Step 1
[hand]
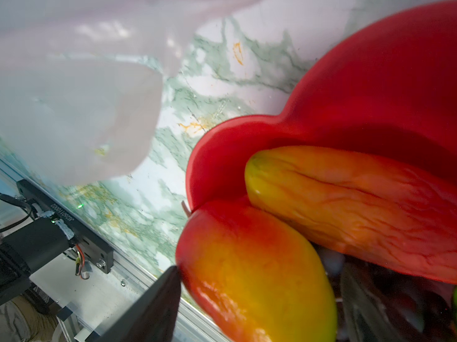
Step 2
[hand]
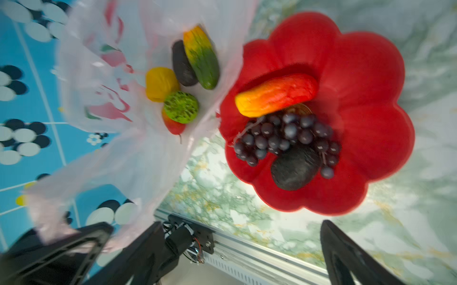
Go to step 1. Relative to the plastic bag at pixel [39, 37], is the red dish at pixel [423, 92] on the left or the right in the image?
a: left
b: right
b
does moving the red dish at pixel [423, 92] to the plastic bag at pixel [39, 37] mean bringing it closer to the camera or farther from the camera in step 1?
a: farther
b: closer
a
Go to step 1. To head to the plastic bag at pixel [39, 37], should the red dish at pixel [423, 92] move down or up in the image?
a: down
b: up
b
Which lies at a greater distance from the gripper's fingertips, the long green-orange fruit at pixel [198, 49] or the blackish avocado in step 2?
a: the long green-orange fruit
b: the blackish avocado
a
